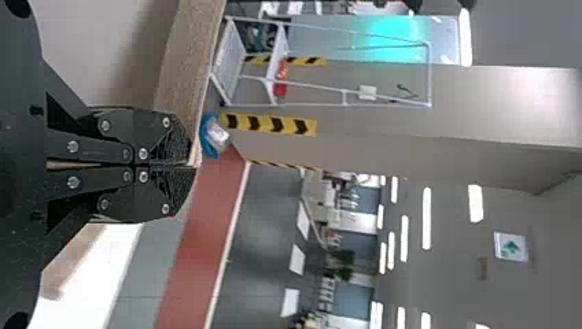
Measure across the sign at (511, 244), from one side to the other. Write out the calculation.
Actual size ≈ 21.0 cm
Edge pixels: (511, 235), (511, 259)
Apparent size = 259 - 235 = 24 px
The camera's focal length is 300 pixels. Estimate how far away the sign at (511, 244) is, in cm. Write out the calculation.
Distance from the camera = focal length × actual size / apparent size = 300 × 21.0 / 24 = 262.5 cm
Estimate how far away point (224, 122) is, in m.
2.431
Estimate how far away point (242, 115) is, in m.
2.383
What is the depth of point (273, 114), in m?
2.337
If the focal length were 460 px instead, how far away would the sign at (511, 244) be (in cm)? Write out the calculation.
Distance from the camera = focal length × actual size / apparent size = 460 × 21.0 / 24 = 402.5 cm
